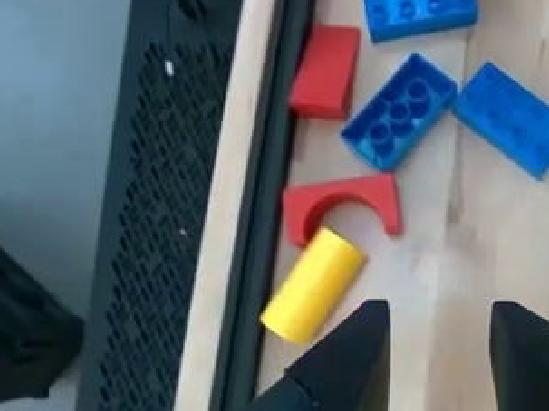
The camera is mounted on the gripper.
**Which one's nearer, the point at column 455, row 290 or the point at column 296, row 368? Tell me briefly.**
The point at column 296, row 368.

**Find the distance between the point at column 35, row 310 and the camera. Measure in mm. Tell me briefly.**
Looks like 1207 millimetres.

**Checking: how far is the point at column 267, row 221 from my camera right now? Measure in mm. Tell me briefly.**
Looks like 332 millimetres.

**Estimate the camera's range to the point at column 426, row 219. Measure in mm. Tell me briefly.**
326 millimetres or so.

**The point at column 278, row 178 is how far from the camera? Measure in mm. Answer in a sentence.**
The depth is 335 millimetres.

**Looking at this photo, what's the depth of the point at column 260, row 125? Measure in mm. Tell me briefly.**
345 millimetres, roughly.

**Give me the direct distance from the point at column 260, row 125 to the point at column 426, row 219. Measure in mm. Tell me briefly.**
Just about 110 millimetres.

